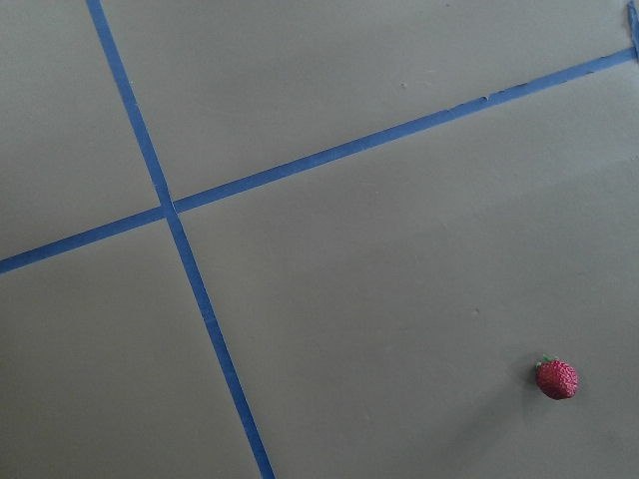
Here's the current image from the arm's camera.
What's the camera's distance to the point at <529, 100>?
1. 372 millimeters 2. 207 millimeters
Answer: 1. 372 millimeters
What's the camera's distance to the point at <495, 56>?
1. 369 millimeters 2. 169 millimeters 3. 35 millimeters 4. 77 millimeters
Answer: 1. 369 millimeters
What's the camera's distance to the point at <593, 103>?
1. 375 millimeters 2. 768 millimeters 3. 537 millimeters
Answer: 1. 375 millimeters
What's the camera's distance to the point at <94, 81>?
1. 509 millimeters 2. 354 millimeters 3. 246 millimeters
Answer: 2. 354 millimeters
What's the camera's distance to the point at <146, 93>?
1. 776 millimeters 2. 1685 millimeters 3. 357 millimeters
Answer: 3. 357 millimeters
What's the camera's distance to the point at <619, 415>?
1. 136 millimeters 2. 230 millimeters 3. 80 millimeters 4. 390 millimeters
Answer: 4. 390 millimeters
